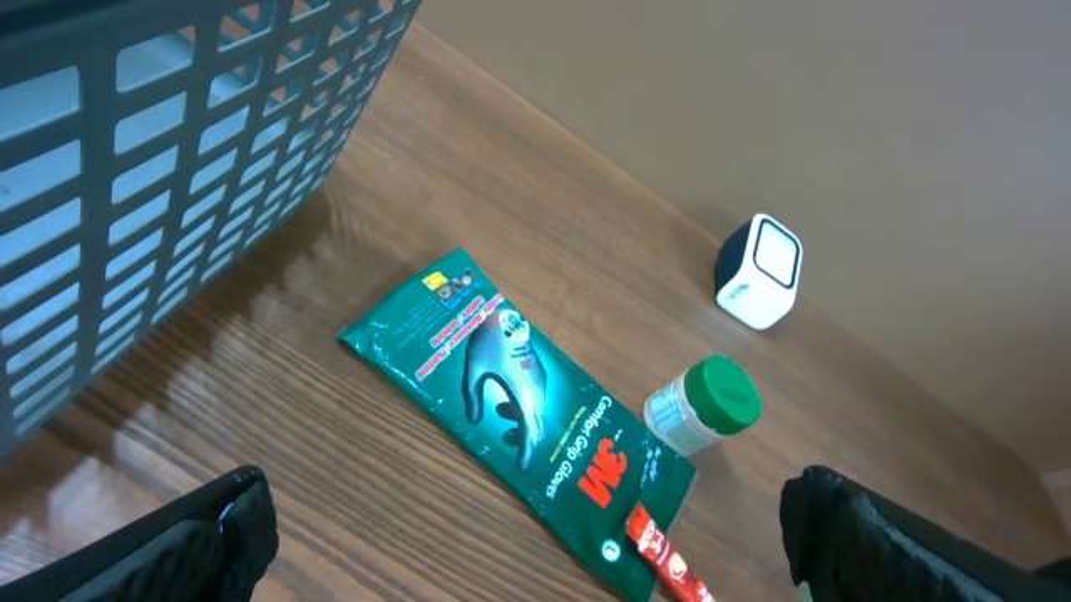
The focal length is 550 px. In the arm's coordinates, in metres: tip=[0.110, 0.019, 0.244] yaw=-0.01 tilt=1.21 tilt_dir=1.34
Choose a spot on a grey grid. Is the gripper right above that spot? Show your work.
Grey grid: pixel (87, 308)
Where the gripper would land: below the image
Error right in the image: about -0.121 m
Error up in the image: about 0.105 m
Image right, in the arm's axes = (cos(yaw), sin(yaw)) = (cos(-0.01), sin(-0.01)) = (1.000, -0.010)
Image up, in the arm's axes = (-sin(yaw), cos(yaw)) = (0.010, 1.000)
Move = error right * image right + error up * image up = -0.121 * (1.000, -0.010) + 0.105 * (0.010, 1.000) = (-0.120, 0.106) m
New position = tip + move = (0.110, 0.019) + (-0.120, 0.106) = (-0.010, 0.125) m
Distance to move = sqrt((-0.120)^2 + 0.106^2) = 0.160 m
Lined up (within 0.02 m)? 0.160 >= 0.02, so no
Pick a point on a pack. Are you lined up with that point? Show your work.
Pack: pixel (578, 457)
Where the gripper would land: below the image
Error right in the image: about 0.183 m
Error up in the image: about 0.141 m
Image right, in the arm's axes = (cos(yaw), sin(yaw)) = (cos(-0.01), sin(-0.01)) = (1.000, -0.010)
Image up, in the arm's axes = (-sin(yaw), cos(yaw)) = (0.010, 1.000)
Move = error right * image right + error up * image up = 0.183 * (1.000, -0.010) + 0.141 * (0.010, 1.000) = (0.184, 0.139) m
New position = tip + move = (0.110, 0.019) + (0.184, 0.139) = (0.294, 0.158) m
Distance to move = sqrt(0.184^2 + 0.139^2) = 0.231 m
Lined up (within 0.02 m)? 0.231 >= 0.02, so no
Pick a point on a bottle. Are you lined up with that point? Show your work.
Bottle: pixel (705, 407)
Where the gripper would land: below the image
Error right in the image: about 0.271 m
Error up in the image: about 0.183 m
Image right, in the arm's axes = (cos(yaw), sin(yaw)) = (cos(-0.01), sin(-0.01)) = (1.000, -0.010)
Image up, in the arm's axes = (-sin(yaw), cos(yaw)) = (0.010, 1.000)
Move = error right * image right + error up * image up = 0.271 * (1.000, -0.010) + 0.183 * (0.010, 1.000) = (0.273, 0.180) m
New position = tip + move = (0.110, 0.019) + (0.273, 0.180) = (0.383, 0.199) m
Distance to move = sqrt(0.273^2 + 0.180^2) = 0.327 m
Lined up (within 0.02 m)? 0.327 >= 0.02, so no
